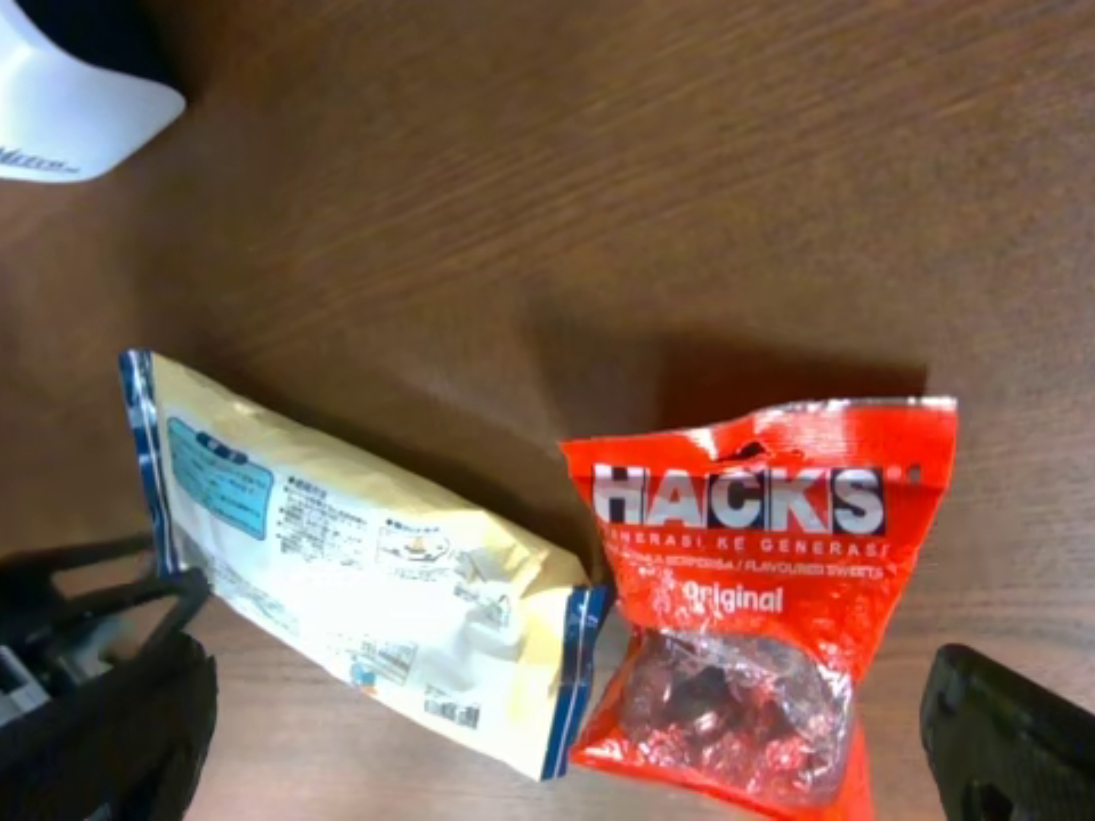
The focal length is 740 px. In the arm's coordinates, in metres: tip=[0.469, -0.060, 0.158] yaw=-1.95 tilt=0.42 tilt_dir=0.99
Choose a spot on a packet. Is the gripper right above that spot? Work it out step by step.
Packet: at (393, 580)
Spot straight below the gripper: (774, 358)
Error right in the picture ≈ -0.138 m
Error up in the picture ≈ -0.103 m
Picture right, in the arm's axes = (cos(yaw), sin(yaw)) = (cos(-1.95), sin(-1.95)) = (-0.370, -0.929)
Picture up, in the arm's axes = (-sin(yaw), cos(yaw)) = (0.929, -0.370)
Move = error right × picture right + error up × picture up = -0.138 × (-0.370, -0.929) + (-0.103) × (0.929, -0.370) = (-0.045, 0.166) m
Goal = tip + move = (0.469, -0.060) + (-0.045, 0.166) = (0.424, 0.106) m
Distance to move = √((-0.045)² + 0.166²) = 0.172 m
Lined up (within 0.02 m)? 0.172 ≥ 0.02, so no
